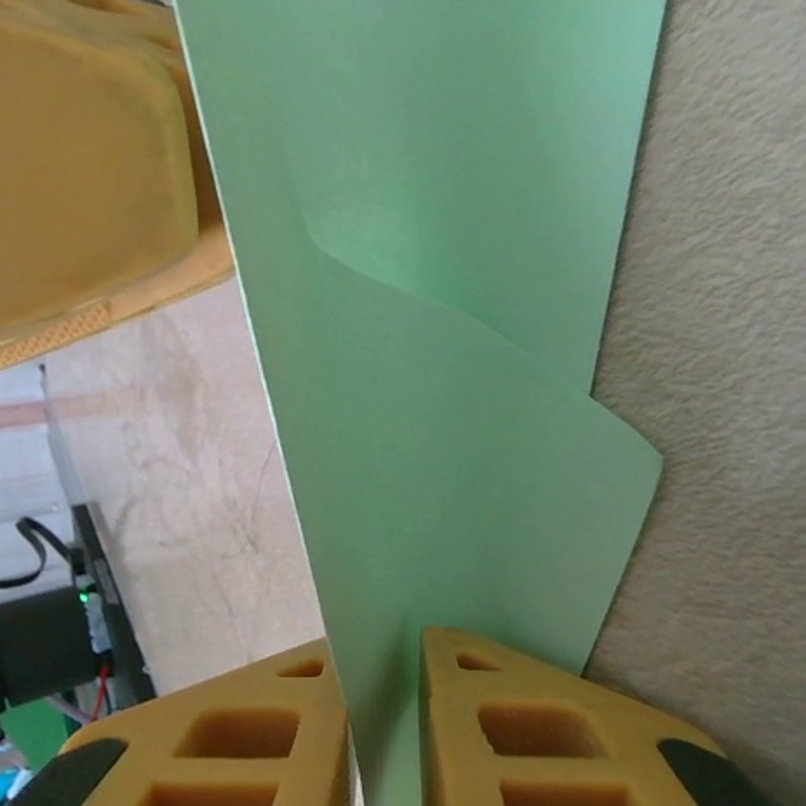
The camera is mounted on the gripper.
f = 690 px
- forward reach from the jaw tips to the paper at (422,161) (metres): 0.009
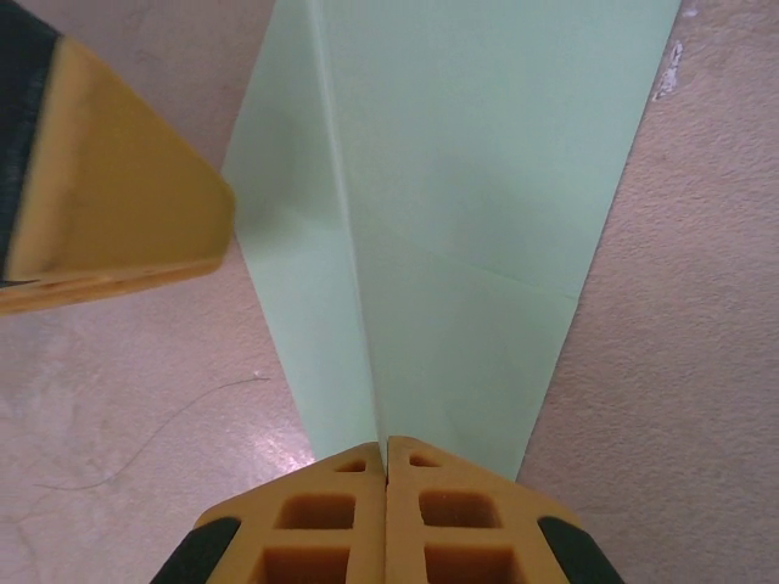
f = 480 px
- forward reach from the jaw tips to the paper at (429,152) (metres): 0.047
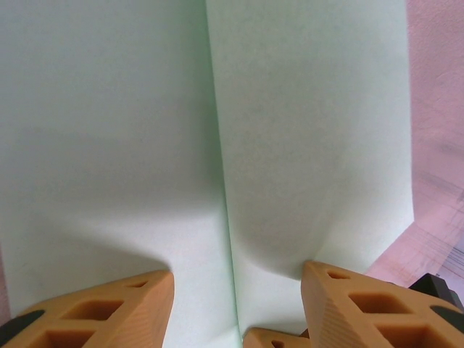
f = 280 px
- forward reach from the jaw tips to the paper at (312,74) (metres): 0.011
